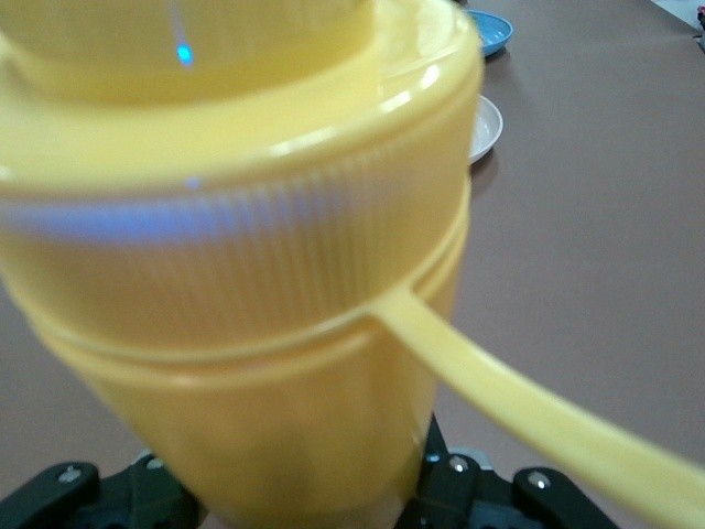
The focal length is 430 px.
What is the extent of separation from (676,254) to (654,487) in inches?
10.93

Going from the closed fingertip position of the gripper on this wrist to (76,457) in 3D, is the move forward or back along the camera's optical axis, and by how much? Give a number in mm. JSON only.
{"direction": "forward", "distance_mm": 62}

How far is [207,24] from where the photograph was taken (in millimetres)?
145

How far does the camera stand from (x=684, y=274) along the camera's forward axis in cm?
29.4

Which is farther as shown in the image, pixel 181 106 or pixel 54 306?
pixel 181 106

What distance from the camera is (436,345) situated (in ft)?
0.360

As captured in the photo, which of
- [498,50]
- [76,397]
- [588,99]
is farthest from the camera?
[498,50]

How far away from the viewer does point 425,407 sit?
145mm

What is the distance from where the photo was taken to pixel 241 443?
0.119 meters

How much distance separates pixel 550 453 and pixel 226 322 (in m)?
0.084

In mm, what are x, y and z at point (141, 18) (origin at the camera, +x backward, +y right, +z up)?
(-138, -70, 81)

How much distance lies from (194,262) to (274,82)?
7.8 cm

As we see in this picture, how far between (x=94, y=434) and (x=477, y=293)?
24.7 centimetres

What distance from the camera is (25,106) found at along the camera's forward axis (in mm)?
130

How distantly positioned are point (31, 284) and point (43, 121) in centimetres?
5.5

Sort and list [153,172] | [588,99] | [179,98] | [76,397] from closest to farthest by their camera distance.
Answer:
[153,172]
[179,98]
[76,397]
[588,99]

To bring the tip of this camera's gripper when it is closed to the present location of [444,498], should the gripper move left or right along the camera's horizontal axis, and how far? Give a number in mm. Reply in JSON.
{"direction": "right", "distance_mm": 31}

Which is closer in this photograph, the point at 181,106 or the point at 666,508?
the point at 666,508

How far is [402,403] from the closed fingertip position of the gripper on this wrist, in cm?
4.4

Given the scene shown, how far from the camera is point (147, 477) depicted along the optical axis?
0.351 feet

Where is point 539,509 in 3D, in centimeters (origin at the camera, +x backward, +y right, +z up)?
(-9.4, 4.1, -5.4)

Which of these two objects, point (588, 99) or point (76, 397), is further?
point (588, 99)

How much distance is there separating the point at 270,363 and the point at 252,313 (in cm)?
1.5

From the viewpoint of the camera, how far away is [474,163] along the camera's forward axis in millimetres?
405

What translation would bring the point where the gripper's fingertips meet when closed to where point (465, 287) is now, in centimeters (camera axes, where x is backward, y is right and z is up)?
(-13.3, 8.7, 4.5)

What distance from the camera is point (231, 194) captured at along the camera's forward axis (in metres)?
0.093

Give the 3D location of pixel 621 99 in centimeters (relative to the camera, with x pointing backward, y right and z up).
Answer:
(-48.3, 30.5, 19.1)
